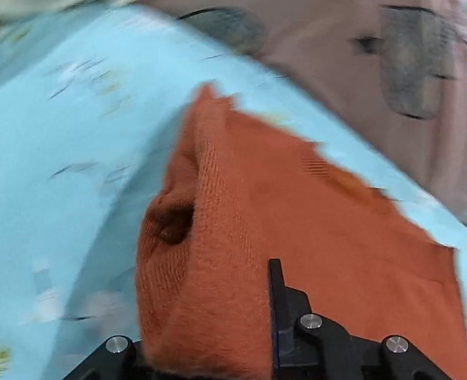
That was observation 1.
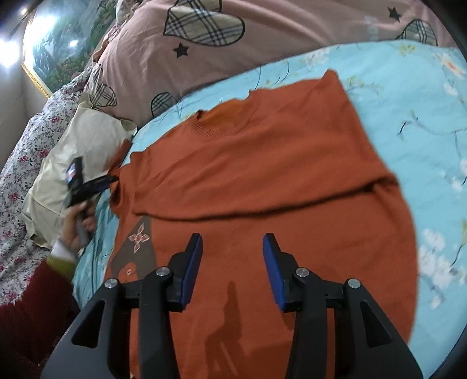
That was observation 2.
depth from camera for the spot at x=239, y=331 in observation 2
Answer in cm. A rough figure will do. 13
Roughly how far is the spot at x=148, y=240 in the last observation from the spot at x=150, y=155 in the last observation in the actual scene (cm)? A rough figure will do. 25
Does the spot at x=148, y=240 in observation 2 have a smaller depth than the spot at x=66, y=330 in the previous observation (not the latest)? no
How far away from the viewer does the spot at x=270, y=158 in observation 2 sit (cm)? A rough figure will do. 22
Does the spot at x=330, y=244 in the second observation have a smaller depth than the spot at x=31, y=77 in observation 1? yes
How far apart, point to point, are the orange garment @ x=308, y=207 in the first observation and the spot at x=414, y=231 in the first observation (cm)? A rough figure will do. 21
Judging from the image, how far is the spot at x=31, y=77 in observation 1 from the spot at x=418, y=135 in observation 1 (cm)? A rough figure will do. 57
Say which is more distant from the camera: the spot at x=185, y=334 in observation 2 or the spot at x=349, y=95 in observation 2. spot at x=349, y=95 in observation 2
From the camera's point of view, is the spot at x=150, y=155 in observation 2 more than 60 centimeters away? no
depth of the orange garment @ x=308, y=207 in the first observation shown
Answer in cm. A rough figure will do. 27
